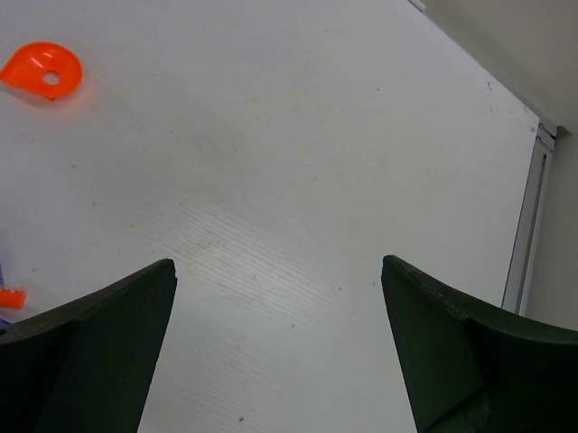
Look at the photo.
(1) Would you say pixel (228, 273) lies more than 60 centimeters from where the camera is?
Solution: no
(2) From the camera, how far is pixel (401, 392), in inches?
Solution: Its depth is about 14.0 inches.
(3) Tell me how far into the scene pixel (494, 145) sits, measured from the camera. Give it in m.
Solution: 0.500 meters or so.
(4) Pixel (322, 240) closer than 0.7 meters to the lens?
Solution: yes
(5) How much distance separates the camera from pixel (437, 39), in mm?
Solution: Approximately 503 millimeters.
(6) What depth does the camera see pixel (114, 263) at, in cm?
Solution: I'd estimate 28.0 centimeters.
